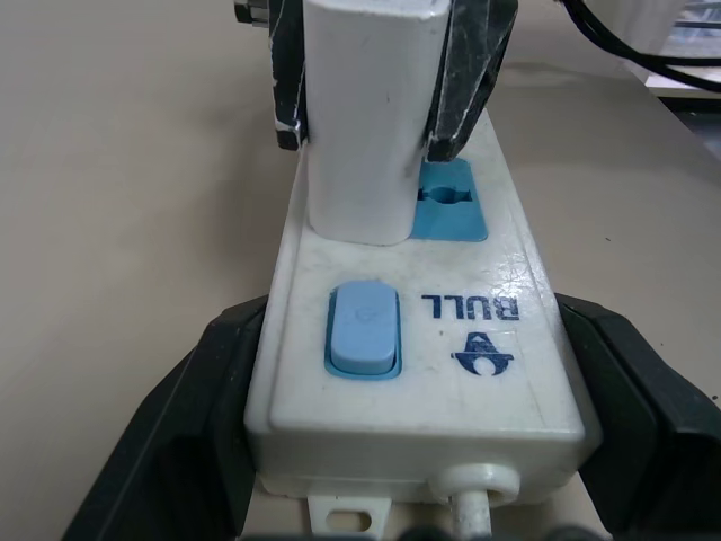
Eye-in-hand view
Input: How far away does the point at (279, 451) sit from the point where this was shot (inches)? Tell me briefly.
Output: 2.9in.
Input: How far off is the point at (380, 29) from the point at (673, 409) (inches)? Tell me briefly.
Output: I'd say 2.7in.
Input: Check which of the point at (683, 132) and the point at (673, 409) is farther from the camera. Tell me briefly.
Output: The point at (683, 132) is farther.
